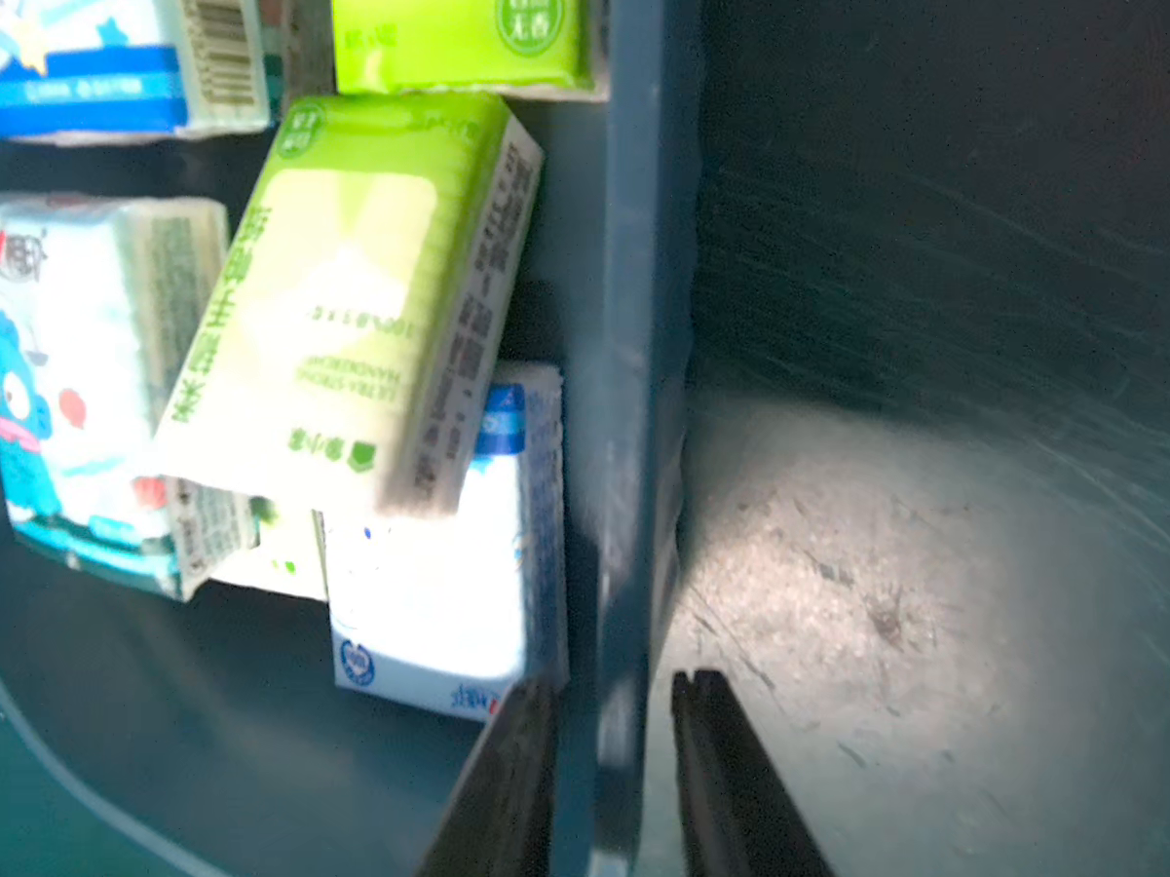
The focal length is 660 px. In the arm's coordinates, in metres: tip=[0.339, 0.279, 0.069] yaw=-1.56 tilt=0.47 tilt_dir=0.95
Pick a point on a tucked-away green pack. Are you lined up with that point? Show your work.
Tucked-away green pack: at (332, 384)
Where the gripper would land: (604, 729)
Offset right in the picture: about -0.047 m
Offset up in the picture: about 0.045 m
Picture right, in the arm's axes = (cos(yaw), sin(yaw)) = (cos(-1.56), sin(-1.56)) = (0.011, -1.000)
Picture up, in the arm's axes = (-sin(yaw), cos(yaw)) = (1.000, 0.011)
Move = offset right * picture right + offset up * picture up = -0.047 * (0.011, -1.000) + 0.045 * (1.000, 0.011) = (0.044, 0.047) m
Goal = tip + move = (0.339, 0.279) + (0.044, 0.047) = (0.383, 0.326) m
Distance to move = sqrt(0.044^2 + 0.047^2) = 0.064 m
Lined up (within 0.02 m)? 0.064 >= 0.02, so no
